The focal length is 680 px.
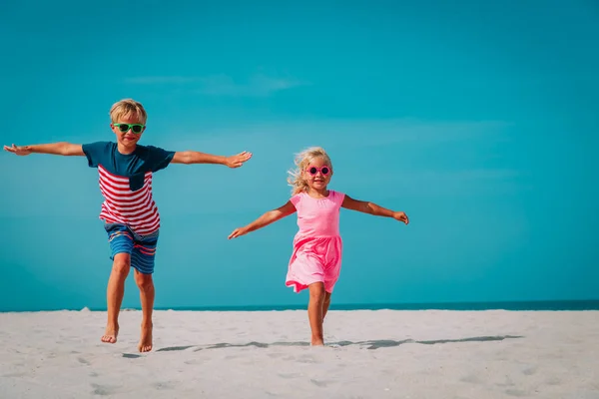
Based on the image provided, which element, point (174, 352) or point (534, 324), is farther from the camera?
point (534, 324)

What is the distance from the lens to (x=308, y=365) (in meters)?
5.17

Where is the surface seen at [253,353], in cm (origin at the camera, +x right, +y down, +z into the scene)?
(-41, 135, 598)

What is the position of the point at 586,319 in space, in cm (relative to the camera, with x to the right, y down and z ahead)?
(400, 167, 953)

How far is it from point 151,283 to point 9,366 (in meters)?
1.68

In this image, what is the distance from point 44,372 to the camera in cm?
511

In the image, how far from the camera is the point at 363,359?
5.46m

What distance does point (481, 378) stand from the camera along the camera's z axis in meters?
4.74

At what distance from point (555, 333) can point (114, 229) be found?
4904 millimetres

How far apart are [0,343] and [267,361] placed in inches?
127

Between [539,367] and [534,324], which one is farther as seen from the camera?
[534,324]

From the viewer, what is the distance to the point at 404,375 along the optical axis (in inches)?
191

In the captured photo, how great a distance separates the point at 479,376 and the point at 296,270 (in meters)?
2.25

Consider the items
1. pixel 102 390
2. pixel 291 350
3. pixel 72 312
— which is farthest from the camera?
pixel 72 312

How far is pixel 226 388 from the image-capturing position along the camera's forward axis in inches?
178

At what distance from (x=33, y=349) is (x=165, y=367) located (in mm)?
1714

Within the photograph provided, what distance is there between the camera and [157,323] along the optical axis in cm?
996

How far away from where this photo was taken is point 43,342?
287 inches

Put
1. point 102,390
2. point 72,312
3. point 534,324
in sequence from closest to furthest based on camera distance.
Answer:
point 102,390 < point 534,324 < point 72,312

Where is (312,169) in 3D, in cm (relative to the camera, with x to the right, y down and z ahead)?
(13, -29, 663)

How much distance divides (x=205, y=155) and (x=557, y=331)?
15.1 ft

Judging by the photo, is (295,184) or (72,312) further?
(72,312)

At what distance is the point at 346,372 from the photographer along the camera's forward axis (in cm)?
491
